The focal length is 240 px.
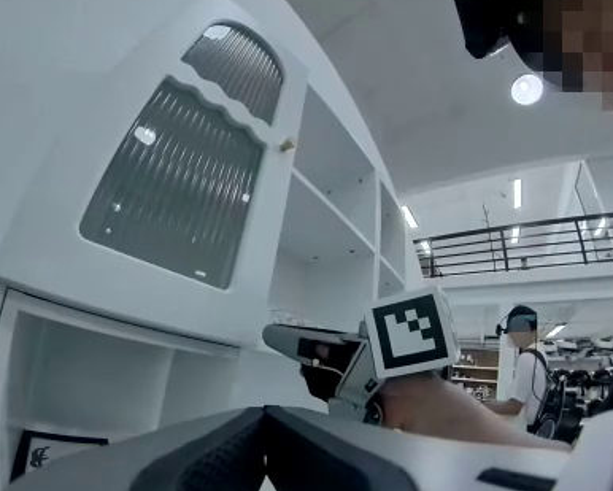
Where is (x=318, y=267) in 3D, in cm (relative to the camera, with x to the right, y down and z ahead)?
(3.9, 7.1, 77.9)

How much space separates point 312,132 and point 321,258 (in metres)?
0.39

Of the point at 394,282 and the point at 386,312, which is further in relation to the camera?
the point at 394,282

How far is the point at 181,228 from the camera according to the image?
0.803 ft

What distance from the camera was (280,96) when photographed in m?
0.44

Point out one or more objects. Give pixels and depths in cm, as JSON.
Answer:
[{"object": "door", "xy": [189, 177], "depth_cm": 26.5}]

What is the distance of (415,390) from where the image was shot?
184mm

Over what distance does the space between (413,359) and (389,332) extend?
28 millimetres

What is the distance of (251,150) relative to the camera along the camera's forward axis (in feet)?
1.16

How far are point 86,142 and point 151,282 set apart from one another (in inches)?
6.31

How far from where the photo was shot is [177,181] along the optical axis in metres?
0.25

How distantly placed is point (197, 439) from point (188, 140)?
0.31 m

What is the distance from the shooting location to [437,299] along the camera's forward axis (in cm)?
18.4

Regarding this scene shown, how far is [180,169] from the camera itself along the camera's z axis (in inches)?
10.11

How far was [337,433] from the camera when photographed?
7.6cm

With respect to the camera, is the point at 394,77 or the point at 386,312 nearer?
the point at 386,312

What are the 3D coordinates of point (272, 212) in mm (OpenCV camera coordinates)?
(-50, -50, 355)

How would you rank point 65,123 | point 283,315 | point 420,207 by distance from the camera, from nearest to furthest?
point 65,123 → point 283,315 → point 420,207
